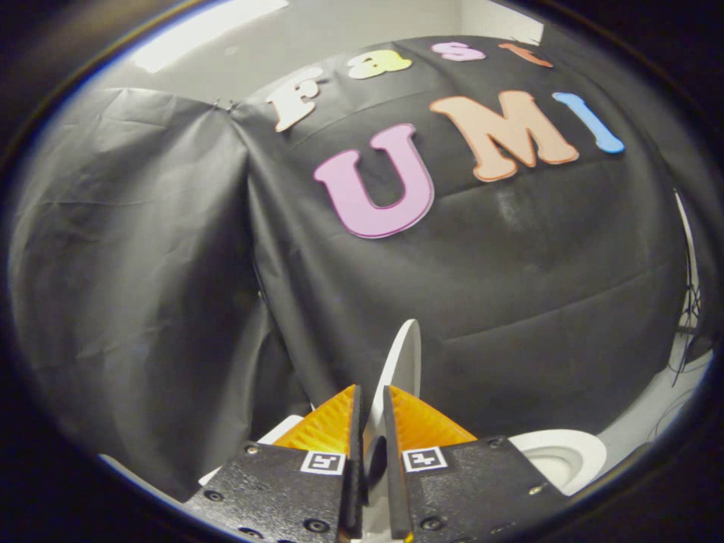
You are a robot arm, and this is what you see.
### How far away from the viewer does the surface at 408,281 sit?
54.0 centimetres.

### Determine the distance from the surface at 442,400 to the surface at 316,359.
34.1 centimetres.

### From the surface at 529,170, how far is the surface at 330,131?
59.9 centimetres.

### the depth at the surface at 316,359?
58.0 centimetres.

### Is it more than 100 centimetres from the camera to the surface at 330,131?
No.

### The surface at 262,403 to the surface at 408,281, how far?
47.4 centimetres.

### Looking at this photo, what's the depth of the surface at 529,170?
43.6 centimetres.

